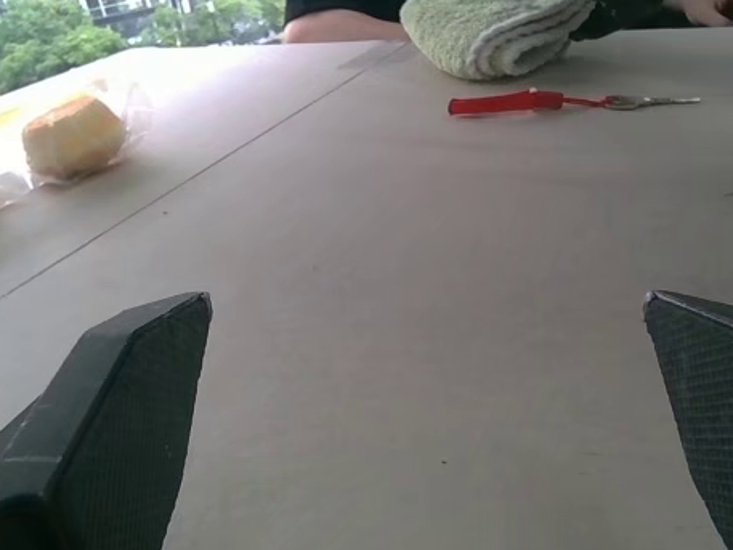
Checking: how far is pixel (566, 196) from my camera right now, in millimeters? roughly 275 mm
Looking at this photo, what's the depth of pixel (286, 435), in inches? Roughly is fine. roughly 7 in
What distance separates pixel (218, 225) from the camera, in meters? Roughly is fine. roughly 0.31 m
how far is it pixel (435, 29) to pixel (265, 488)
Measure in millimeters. roughly 378 mm
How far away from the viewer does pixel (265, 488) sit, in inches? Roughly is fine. roughly 6 in
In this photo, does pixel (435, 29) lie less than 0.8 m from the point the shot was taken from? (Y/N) Y
